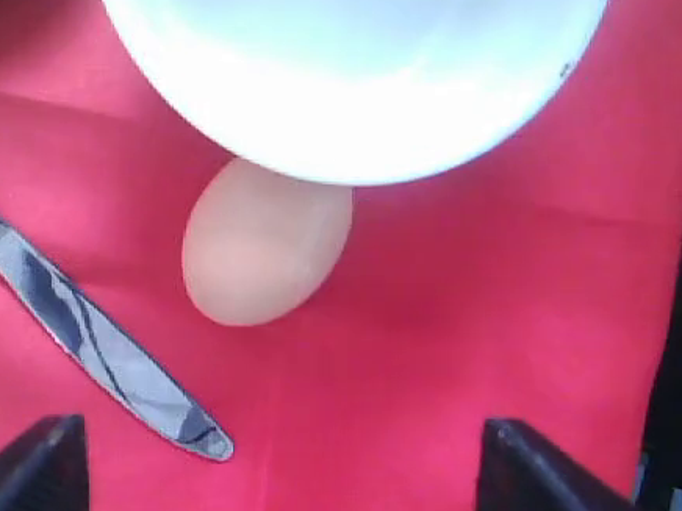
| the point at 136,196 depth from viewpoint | 22.9 centimetres |
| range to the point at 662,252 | 25.7 centimetres |
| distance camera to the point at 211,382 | 23.9 centimetres |
